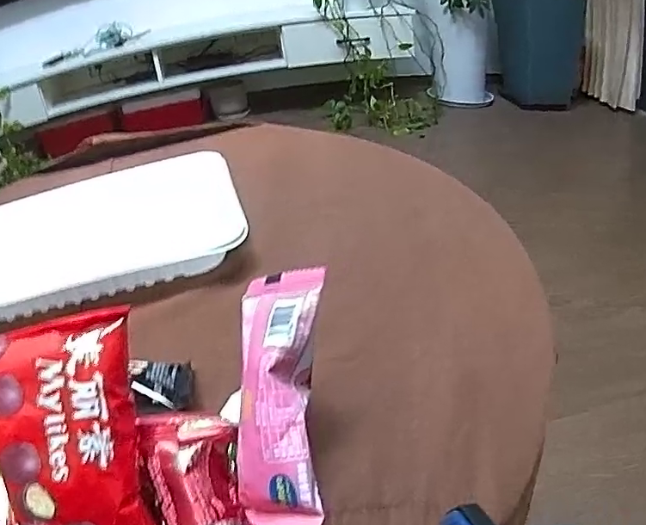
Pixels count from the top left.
**For this image, determine the depth of the spot at [360, 130].**
around 221.2 centimetres

**Checking: how far is the tabletop at pixel [433, 313] from my camera right now?**
around 37.4 centimetres

**closest to cam between the spot at [248, 215] and the spot at [587, 498]?**
the spot at [248, 215]

**what is distance of the spot at [113, 289] to the camera**
around 41.7 centimetres

**From this vantage point, how far off is the spot at [144, 9]?**
around 228.9 centimetres

